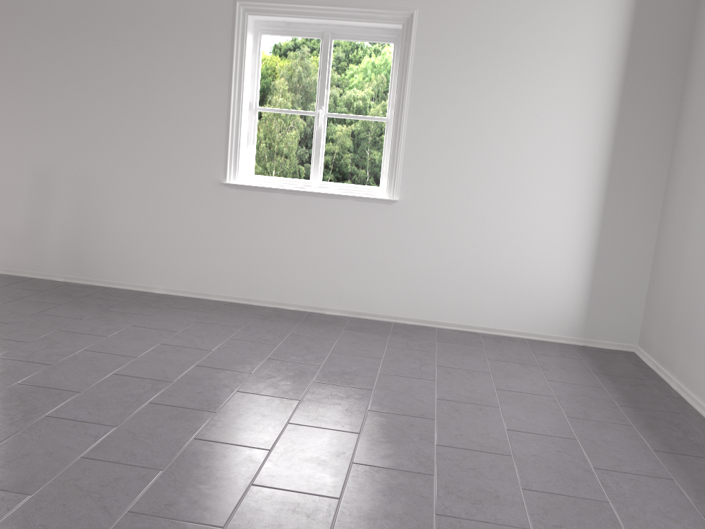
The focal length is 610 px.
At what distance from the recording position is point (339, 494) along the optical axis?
2.01 meters

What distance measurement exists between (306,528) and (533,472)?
37.0 inches

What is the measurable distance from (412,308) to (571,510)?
2.31 m

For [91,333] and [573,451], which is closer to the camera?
[573,451]

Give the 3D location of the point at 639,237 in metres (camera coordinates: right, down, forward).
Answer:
(1.88, -0.18, 4.00)

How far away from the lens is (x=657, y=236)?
3970 millimetres

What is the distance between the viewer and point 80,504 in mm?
1825

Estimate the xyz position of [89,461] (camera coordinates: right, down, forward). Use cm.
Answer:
(-89, 67, 208)

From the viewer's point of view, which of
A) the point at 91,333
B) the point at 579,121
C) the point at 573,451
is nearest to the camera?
the point at 573,451

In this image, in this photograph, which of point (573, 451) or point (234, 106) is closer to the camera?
point (573, 451)

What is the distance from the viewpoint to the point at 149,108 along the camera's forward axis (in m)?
4.32

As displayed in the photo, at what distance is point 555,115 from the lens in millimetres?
3953

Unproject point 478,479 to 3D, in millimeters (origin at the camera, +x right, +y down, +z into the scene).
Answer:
(452, 772, 2198)

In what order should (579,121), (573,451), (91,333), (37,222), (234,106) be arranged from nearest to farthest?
1. (573,451)
2. (91,333)
3. (579,121)
4. (234,106)
5. (37,222)

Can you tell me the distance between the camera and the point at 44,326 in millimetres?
3480

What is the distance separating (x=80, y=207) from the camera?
14.8ft

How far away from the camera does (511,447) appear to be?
2.48 m

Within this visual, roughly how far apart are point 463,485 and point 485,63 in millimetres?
2807

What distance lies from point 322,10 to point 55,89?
2.01m

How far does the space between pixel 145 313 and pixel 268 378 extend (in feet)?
4.45

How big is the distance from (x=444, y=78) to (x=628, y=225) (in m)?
1.54

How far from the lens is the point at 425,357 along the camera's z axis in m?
3.55

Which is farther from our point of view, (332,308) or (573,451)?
(332,308)
